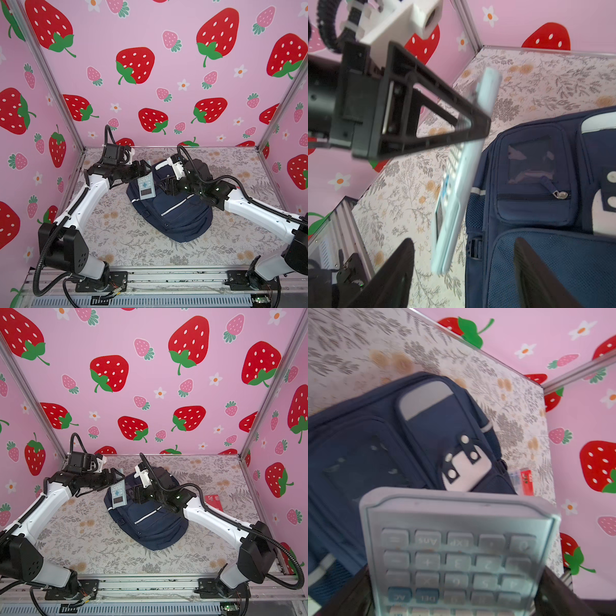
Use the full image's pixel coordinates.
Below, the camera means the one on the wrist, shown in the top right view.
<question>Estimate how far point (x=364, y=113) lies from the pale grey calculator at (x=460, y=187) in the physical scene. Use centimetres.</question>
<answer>8.1</answer>
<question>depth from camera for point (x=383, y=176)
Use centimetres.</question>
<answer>56.4</answer>
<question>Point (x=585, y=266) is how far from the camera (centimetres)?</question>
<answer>18.9</answer>
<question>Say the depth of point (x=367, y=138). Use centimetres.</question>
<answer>9.6</answer>
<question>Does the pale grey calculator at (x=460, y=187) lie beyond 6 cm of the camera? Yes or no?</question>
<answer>yes</answer>
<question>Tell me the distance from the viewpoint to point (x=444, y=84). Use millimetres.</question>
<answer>110</answer>
